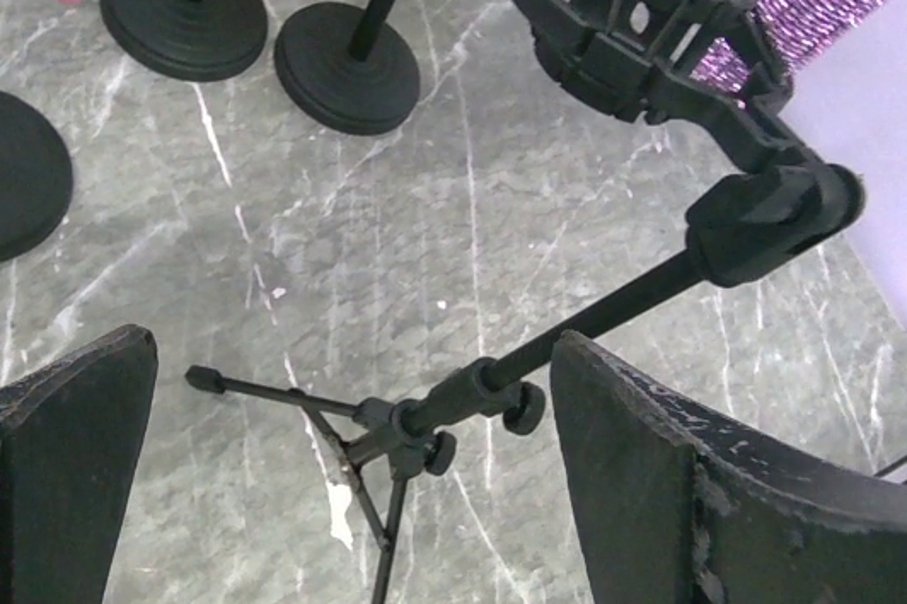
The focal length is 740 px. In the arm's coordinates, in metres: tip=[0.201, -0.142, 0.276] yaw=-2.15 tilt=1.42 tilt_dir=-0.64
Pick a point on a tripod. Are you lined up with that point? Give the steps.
Tripod: at (788, 202)
Spot straight below the gripper: (147, 533)
Offset right in the picture ≈ 0.088 m
Offset up in the picture ≈ 0.035 m
Picture right, in the arm's axes = (cos(yaw), sin(yaw)) = (cos(-2.15), sin(-2.15)) = (-0.547, -0.837)
Picture up, in the arm's axes = (-sin(yaw), cos(yaw)) = (0.837, -0.547)
Move = offset right · picture right + offset up · picture up = 0.088 · (-0.547, -0.837) + 0.035 · (0.837, -0.547) = (-0.019, -0.093) m
New position = tip + move = (0.201, -0.142) + (-0.019, -0.093) = (0.182, -0.235) m
Distance to move = √((-0.019)² + (-0.093)²) = 0.095 m
Lined up (within 0.02 m)? 0.095 ≥ 0.02, so no
